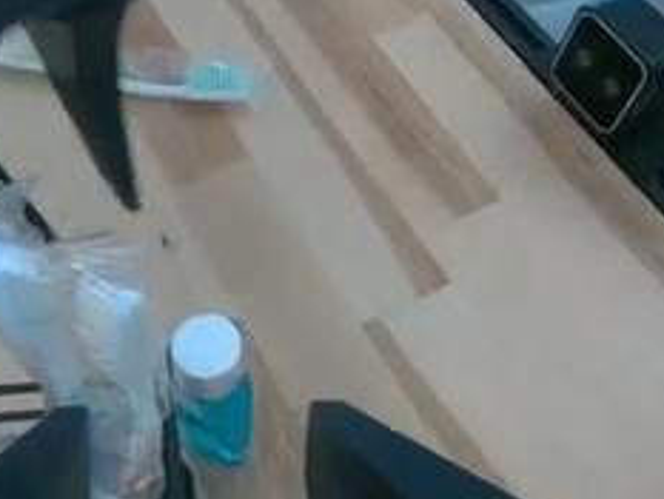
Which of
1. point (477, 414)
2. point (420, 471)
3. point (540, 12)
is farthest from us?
point (540, 12)

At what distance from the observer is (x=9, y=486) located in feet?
0.252

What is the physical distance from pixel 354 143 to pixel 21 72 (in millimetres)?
174

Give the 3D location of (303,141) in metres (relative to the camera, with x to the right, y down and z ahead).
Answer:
(-0.015, -0.051, 0.449)

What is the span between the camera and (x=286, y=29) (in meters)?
0.484

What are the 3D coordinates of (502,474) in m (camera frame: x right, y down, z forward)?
(0.063, 0.086, 0.373)

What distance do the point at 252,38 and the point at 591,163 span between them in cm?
17.2

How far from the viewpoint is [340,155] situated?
0.446m

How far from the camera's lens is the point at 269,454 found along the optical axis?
1.205 feet

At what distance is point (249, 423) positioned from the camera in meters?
0.340

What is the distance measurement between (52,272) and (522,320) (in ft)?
0.862

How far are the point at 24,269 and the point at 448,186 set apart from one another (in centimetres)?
28.4

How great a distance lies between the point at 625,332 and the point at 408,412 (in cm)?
9.6

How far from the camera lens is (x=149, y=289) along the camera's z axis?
0.400m

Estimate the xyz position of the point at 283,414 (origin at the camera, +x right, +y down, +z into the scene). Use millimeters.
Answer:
(-20, 67, 376)

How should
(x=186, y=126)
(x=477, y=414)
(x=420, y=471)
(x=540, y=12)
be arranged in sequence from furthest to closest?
(x=540, y=12) > (x=186, y=126) > (x=477, y=414) > (x=420, y=471)

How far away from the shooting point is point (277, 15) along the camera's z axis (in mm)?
490

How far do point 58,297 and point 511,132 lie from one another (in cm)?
31.5

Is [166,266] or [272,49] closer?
[166,266]

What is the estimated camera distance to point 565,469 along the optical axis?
1.236 ft

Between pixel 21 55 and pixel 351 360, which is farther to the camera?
pixel 21 55

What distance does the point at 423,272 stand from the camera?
0.416 meters

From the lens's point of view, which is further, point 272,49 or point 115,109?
point 272,49
